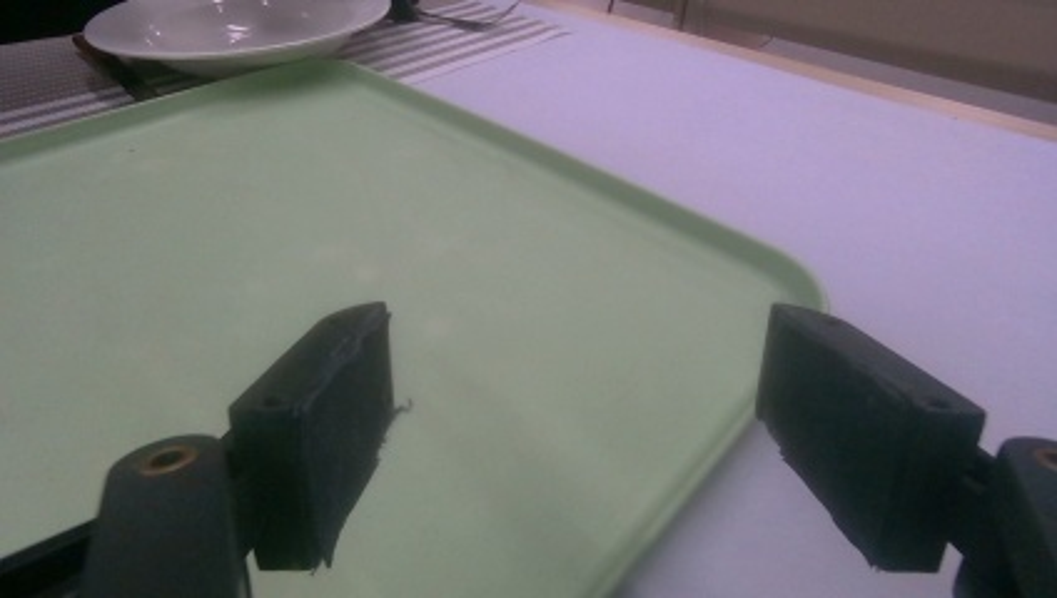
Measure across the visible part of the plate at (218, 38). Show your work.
Real size ~ 18.3 cm
Edges: (88, 38), (345, 38)
Apparent size = 345 - 88 = 257 px
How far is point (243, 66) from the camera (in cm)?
37.3
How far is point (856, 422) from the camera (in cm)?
7.5
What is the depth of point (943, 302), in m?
0.23
